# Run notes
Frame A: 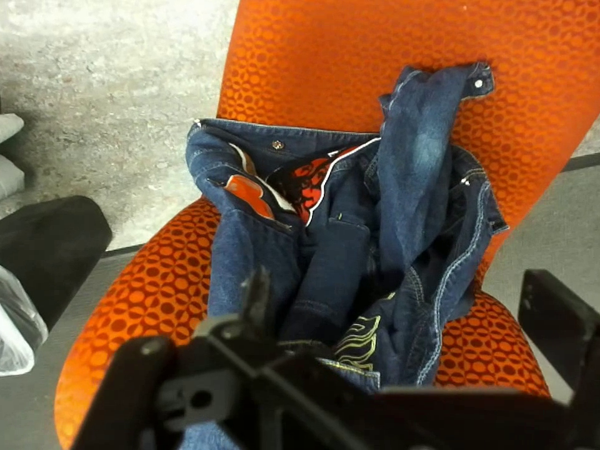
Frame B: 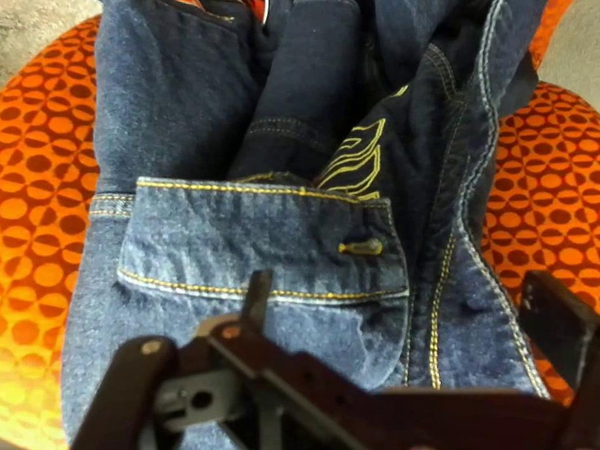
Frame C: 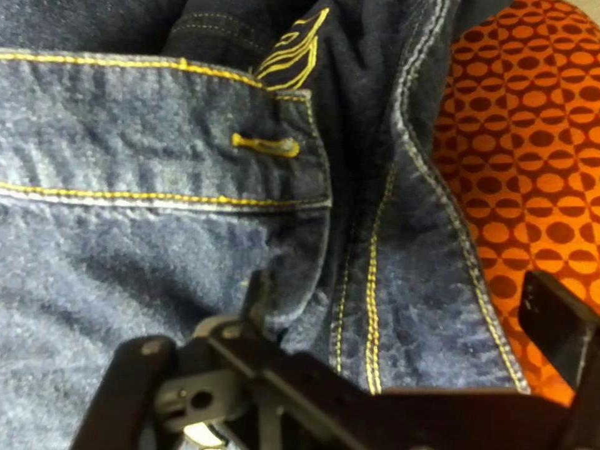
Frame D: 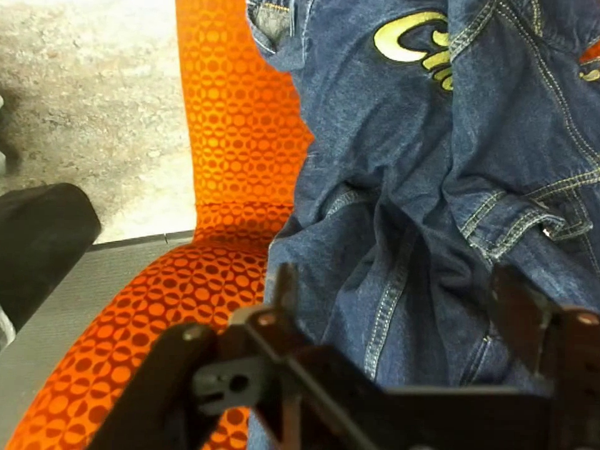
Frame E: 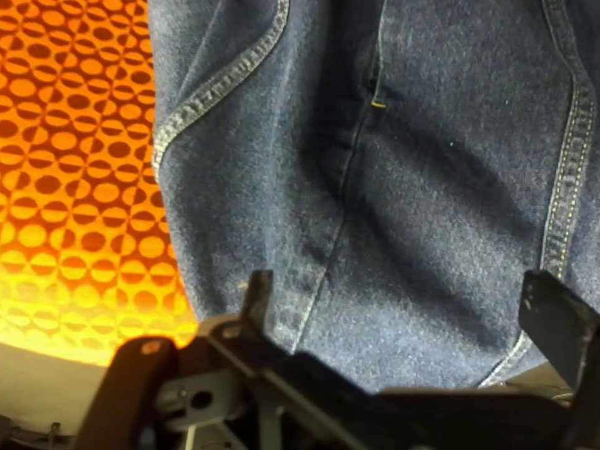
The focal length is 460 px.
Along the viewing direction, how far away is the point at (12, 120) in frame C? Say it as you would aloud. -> Fourteen centimetres
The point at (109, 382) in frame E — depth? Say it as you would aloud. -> Ten centimetres
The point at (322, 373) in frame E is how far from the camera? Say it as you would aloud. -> Nine centimetres
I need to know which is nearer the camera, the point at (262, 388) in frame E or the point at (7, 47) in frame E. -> The point at (262, 388) in frame E
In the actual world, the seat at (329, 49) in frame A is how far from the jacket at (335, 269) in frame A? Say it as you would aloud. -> Thirty centimetres
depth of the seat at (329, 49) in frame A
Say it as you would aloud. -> Sixty-one centimetres
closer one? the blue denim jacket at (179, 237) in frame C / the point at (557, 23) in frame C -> The blue denim jacket at (179, 237) in frame C
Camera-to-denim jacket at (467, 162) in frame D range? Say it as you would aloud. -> Thirty-seven centimetres
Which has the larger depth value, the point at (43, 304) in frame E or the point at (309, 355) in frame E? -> The point at (43, 304) in frame E
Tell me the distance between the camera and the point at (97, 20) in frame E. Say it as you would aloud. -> Thirty-two centimetres
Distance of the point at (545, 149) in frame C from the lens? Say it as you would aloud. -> Twenty-five centimetres
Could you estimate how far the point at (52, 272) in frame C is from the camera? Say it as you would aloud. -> Fifteen centimetres
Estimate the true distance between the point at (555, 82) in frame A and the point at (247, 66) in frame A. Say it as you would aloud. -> Forty centimetres
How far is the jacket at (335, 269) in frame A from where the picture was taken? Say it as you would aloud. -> Forty-eight centimetres
